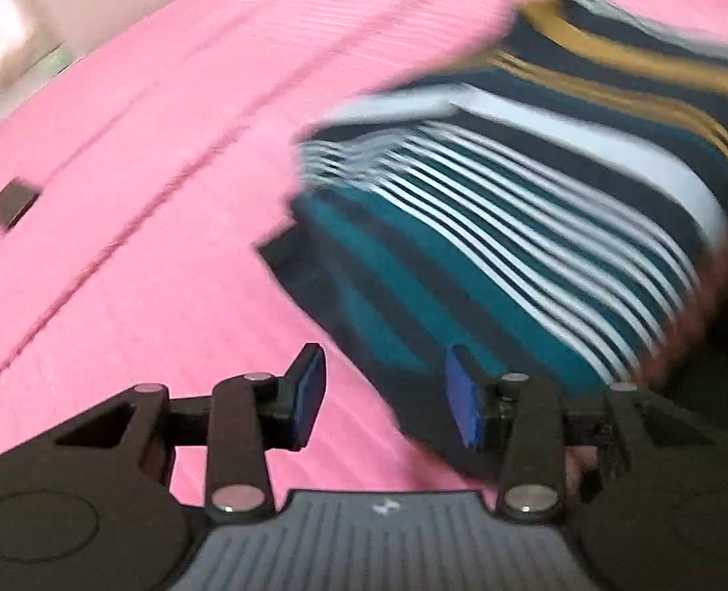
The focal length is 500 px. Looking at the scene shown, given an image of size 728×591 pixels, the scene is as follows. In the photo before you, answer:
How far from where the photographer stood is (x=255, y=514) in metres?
0.065

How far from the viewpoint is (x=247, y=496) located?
68mm

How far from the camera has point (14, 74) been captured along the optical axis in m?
0.998

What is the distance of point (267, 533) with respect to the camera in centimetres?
6.1

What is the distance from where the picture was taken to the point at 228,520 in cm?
6.4

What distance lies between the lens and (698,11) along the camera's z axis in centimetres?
37.6
